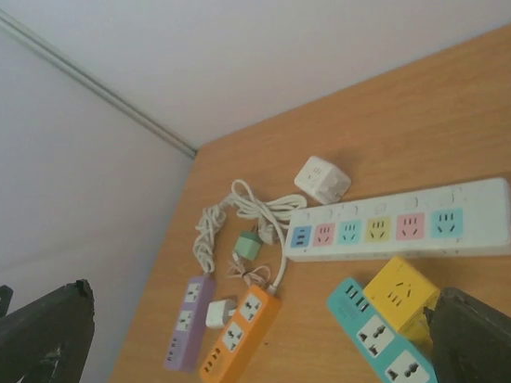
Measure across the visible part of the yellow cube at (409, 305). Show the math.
Physical size ≈ 5.8 cm
Endpoints: (392, 326), (430, 281)
Apparent size = √((430 - 392)² + (326 - 281)²) = 59 px
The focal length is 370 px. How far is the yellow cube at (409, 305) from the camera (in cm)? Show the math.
Depth = focal length · physical size / apparent size = 370 · 5.8 / 59 = 36.4 cm
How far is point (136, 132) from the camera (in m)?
0.969
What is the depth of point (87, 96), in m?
0.895
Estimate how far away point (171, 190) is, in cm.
100.7
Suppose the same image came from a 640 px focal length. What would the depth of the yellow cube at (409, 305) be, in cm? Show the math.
Depth = focal length · physical size / apparent size = 640 · 5.8 / 59 = 62.9 cm
